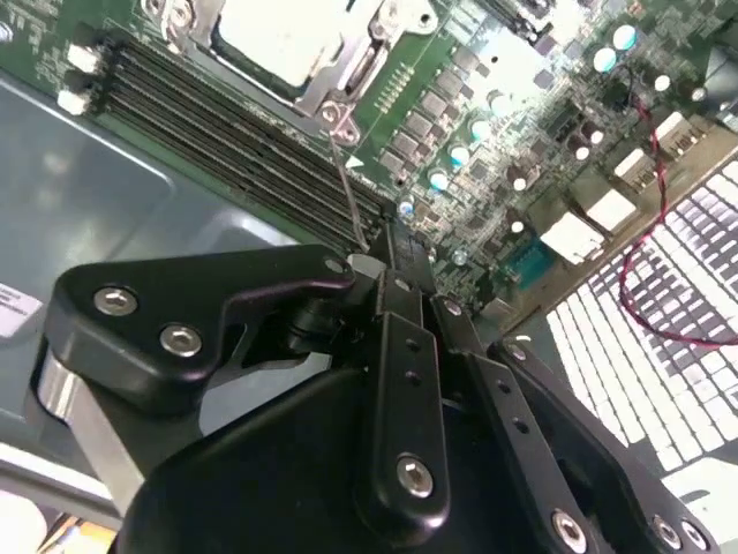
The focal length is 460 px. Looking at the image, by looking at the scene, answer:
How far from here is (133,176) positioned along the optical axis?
0.684ft

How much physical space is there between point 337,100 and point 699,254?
15.1cm

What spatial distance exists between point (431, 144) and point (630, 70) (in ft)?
0.280

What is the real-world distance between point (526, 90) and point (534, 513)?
175mm

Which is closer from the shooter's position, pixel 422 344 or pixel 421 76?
pixel 422 344

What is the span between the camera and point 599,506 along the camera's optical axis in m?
0.090

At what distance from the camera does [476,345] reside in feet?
0.377

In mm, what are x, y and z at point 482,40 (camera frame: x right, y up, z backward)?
(47, 94, -184)

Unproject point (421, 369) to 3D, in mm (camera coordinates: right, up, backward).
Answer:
(11, -19, -89)

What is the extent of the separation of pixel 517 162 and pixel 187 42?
6.04 inches

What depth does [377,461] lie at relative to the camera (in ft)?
0.211

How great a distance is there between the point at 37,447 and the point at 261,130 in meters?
0.151

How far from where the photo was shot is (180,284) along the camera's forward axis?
0.083 metres

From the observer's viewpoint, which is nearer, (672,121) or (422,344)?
(422,344)

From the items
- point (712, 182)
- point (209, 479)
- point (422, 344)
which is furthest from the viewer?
point (712, 182)

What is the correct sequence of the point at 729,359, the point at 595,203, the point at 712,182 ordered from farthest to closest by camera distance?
1. the point at 595,203
2. the point at 712,182
3. the point at 729,359

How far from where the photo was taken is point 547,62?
0.187 metres

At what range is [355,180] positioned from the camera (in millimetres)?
222

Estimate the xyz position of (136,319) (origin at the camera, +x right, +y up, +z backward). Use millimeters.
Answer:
(-36, -7, -72)

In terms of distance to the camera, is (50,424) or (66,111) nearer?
(50,424)

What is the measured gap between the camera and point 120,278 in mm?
77

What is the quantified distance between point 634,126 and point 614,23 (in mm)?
45

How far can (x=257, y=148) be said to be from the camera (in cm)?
21.5
